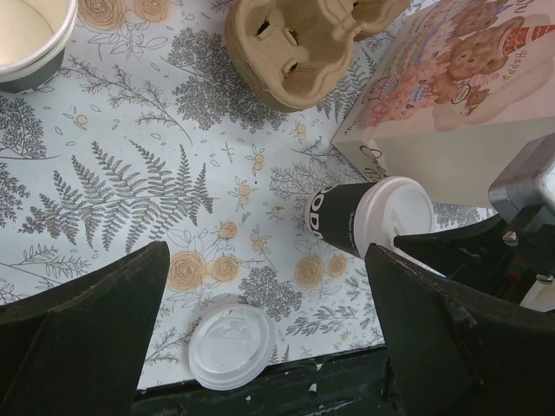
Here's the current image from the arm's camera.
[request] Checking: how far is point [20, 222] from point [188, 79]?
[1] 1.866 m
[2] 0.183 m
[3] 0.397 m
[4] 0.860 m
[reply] 2
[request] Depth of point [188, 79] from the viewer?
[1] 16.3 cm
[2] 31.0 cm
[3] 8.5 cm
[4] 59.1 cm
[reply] 2
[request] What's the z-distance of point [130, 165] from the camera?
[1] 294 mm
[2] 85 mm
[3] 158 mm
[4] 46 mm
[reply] 1
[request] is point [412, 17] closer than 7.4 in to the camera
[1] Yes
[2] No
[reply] 2
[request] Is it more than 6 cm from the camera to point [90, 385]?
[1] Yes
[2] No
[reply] 1
